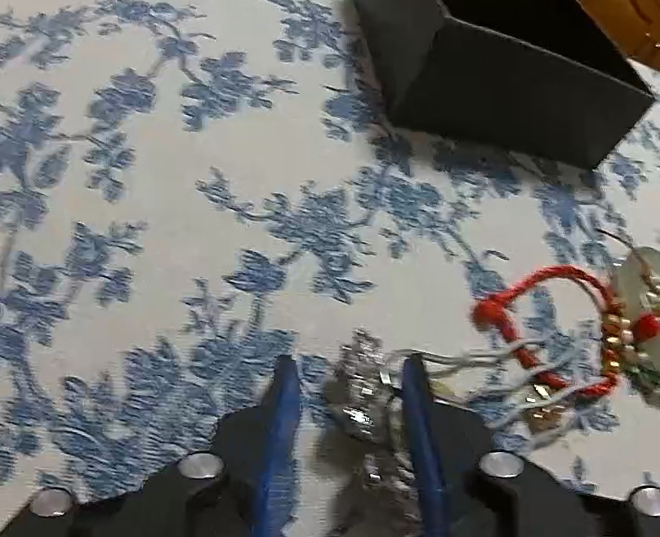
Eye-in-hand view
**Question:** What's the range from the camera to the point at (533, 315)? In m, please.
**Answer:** 0.171 meters

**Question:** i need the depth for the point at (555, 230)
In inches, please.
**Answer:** 8.0 inches

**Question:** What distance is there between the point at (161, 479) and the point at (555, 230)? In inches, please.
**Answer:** 7.3 inches

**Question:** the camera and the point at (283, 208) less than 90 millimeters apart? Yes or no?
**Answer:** no

